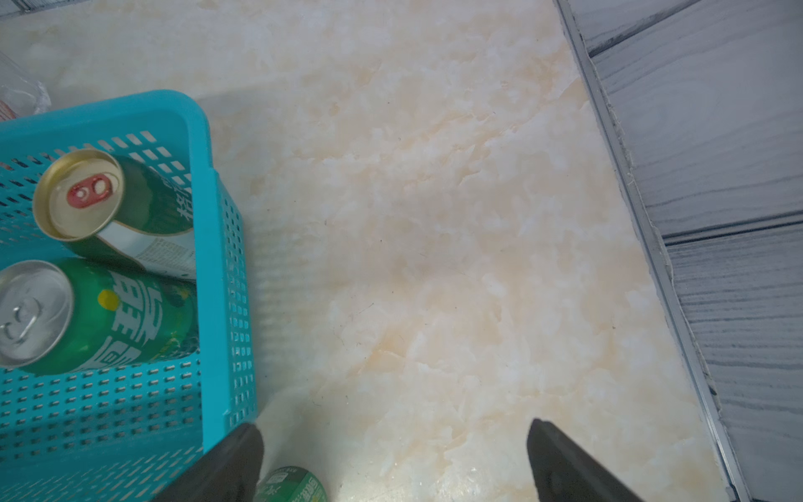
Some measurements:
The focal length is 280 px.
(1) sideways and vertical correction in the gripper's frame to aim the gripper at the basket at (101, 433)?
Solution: 260 mm to the left, then 145 mm down
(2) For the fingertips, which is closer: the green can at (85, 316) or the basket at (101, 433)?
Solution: the green can
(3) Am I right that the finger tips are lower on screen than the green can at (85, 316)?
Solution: yes
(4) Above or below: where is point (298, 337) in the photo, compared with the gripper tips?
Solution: above
